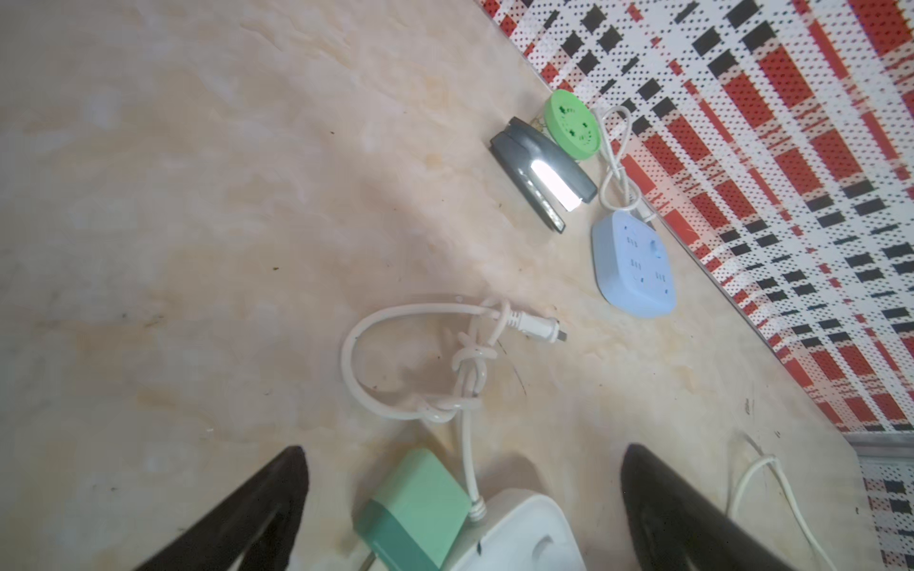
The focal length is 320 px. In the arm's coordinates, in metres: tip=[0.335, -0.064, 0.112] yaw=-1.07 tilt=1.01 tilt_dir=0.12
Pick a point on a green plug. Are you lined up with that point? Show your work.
Green plug: pixel (415, 505)
Going straight down, the gripper lands at: (361, 458)
Offset right in the picture ≈ 0.023 m
Offset up in the picture ≈ -0.019 m
Picture right, in the arm's axes = (cos(yaw), sin(yaw)) = (cos(-1.07), sin(-1.07)) = (0.480, -0.877)
Picture up, in the arm's axes = (-sin(yaw), cos(yaw)) = (0.877, 0.480)
Move = offset right * picture right + offset up * picture up = 0.023 * (0.480, -0.877) + (-0.019) * (0.877, 0.480) = (-0.006, -0.029) m
Goal = tip + move = (0.335, -0.064) + (-0.006, -0.029) = (0.329, -0.093) m
Length of the move = sqrt((-0.006)^2 + (-0.029)^2) = 0.030 m
Lined up (within 0.02 m)? 0.030 >= 0.02, so no
